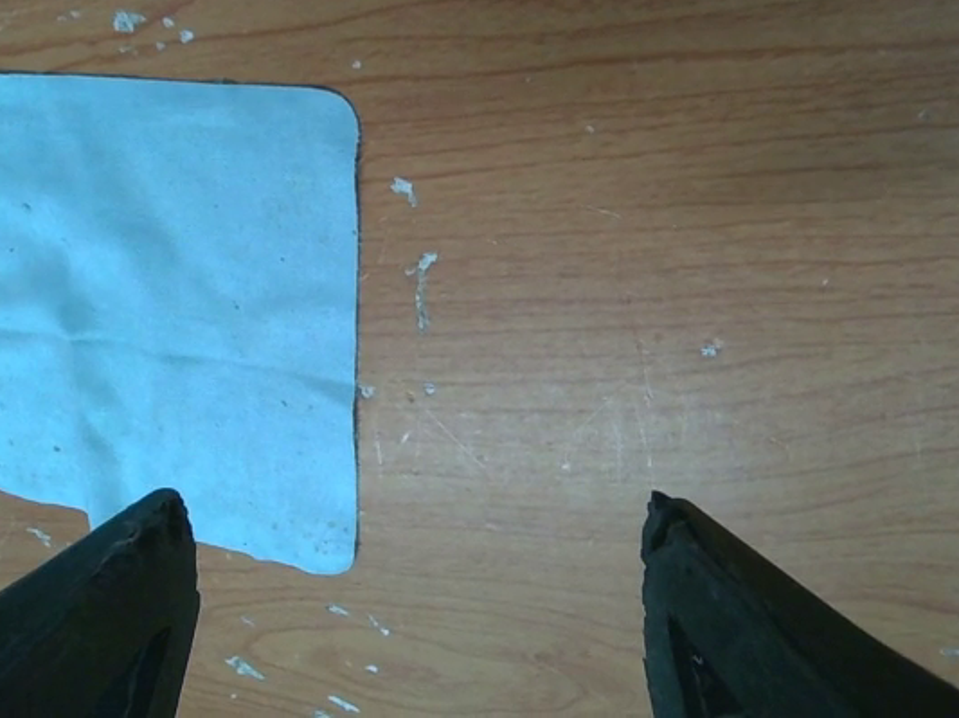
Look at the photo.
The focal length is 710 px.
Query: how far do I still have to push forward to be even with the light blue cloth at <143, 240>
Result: 9.7 cm
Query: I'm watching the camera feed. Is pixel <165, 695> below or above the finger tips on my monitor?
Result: below
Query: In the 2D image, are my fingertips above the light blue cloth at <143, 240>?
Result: no
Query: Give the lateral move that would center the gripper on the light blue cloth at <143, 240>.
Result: 7.3 cm to the left
